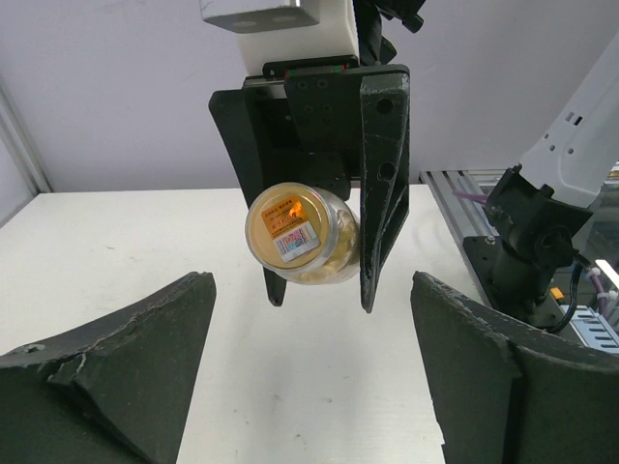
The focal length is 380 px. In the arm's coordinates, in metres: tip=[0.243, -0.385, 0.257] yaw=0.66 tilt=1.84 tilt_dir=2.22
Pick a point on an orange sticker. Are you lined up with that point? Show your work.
Orange sticker: pixel (286, 215)
Spot straight below the gripper: below the picture
Error right in the picture ≈ -0.010 m
Error up in the picture ≈ 0.022 m
Picture right, in the arm's axes = (cos(yaw), sin(yaw)) = (cos(0.66), sin(0.66)) = (0.790, 0.613)
Picture up, in the arm's axes = (-sin(yaw), cos(yaw)) = (-0.613, 0.790)
Move = error right × picture right + error up × picture up = -0.010 × (0.790, 0.613) + 0.022 × (-0.613, 0.790) = (-0.021, 0.011) m
Goal = tip + move = (0.243, -0.385) + (-0.021, 0.011) = (0.222, -0.374) m
Length of the move = √((-0.021)² + 0.011²) = 0.024 m
Lined up (within 0.02 m)? 0.024 ≥ 0.02, so no
